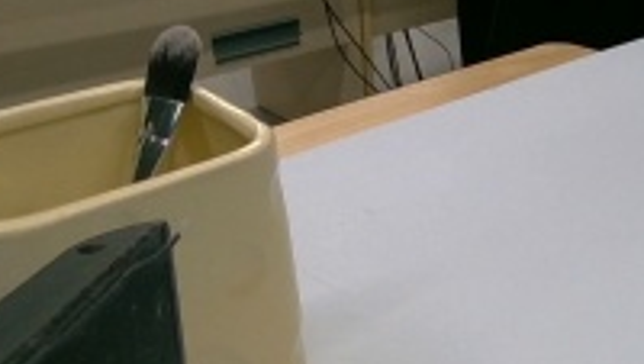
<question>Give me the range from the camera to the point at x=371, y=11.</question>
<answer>It's roughly 173.1 cm from the lens.</answer>
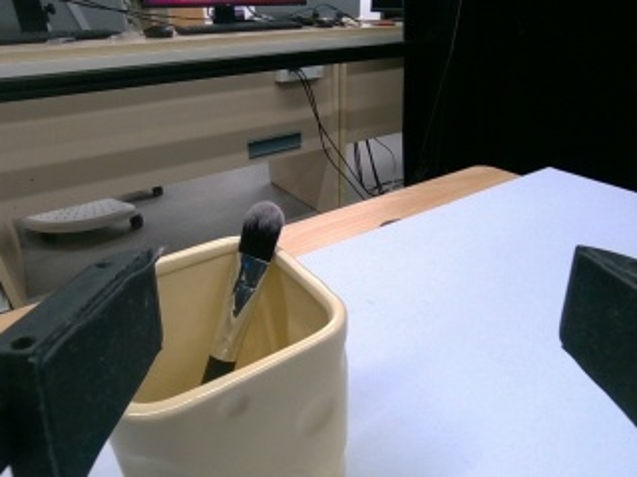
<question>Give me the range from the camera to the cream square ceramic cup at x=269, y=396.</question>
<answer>It's roughly 12.9 cm from the lens.</answer>
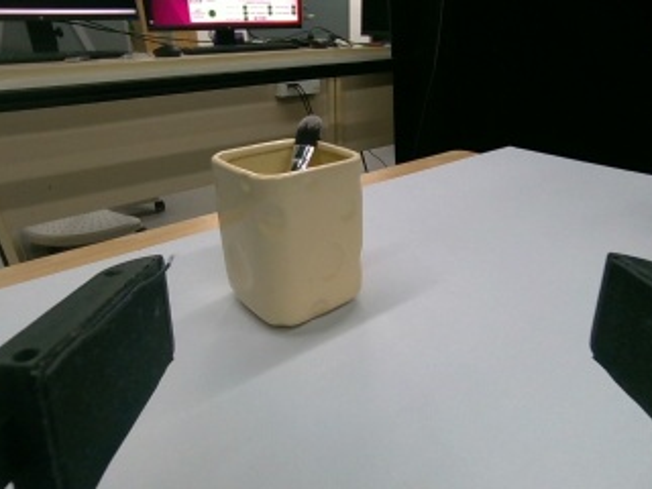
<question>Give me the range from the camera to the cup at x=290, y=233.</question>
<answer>It's roughly 26.6 cm from the lens.</answer>
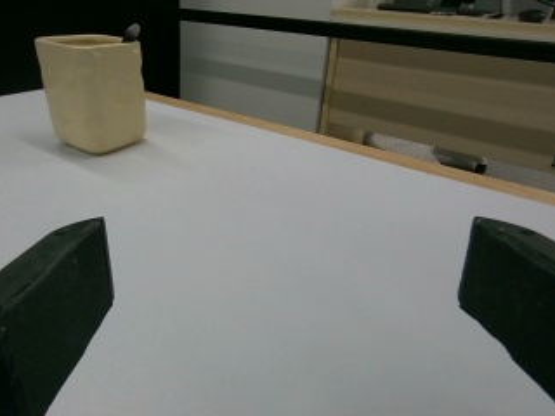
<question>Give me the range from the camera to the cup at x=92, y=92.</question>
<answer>It's roughly 35.3 cm from the lens.</answer>
